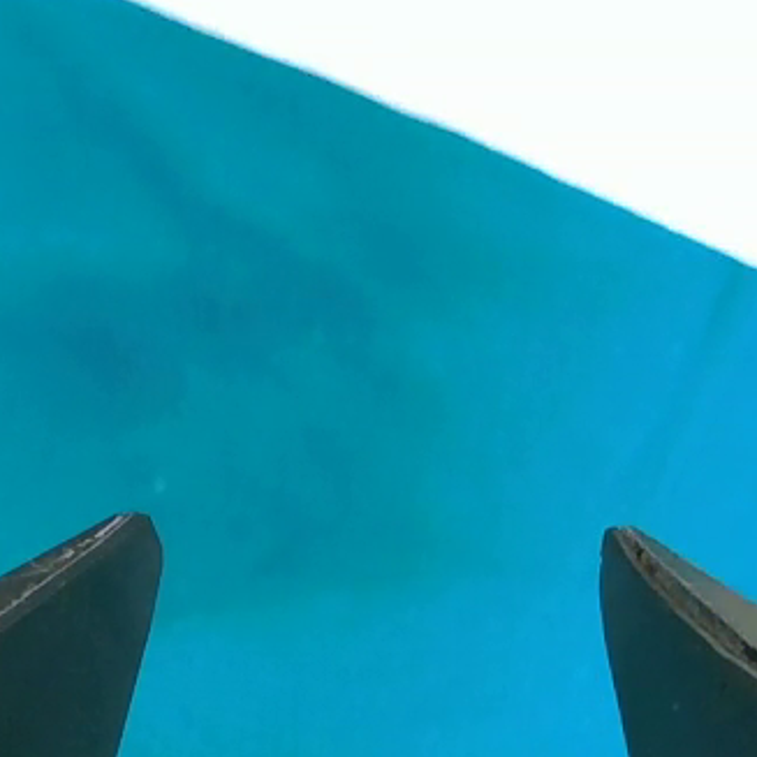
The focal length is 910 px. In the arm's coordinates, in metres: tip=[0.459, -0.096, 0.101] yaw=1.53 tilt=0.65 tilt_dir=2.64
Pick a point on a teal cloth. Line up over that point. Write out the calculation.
Teal cloth: at (89, 265)
Where the gripper would land: (281, 408)
Offset right in the picture ~ -0.042 m
Offset up in the picture ~ 0.037 m
Picture right, in the arm's axes = (cos(yaw), sin(yaw)) = (cos(1.53), sin(1.53)) = (0.041, 0.999)
Picture up, in the arm's axes = (-sin(yaw), cos(yaw)) = (-0.999, 0.041)
Move = offset right * picture right + offset up * picture up = -0.042 * (0.041, 0.999) + 0.037 * (-0.999, 0.041) = (-0.039, -0.040) m
Goal = tip + move = (0.459, -0.096) + (-0.039, -0.040) = (0.420, -0.136) m
Length of the move = sqrt((-0.039)**2 + (-0.040)**2) = 0.056 m
Lined up already (within 0.02 m)? 0.056 >= 0.02, so no
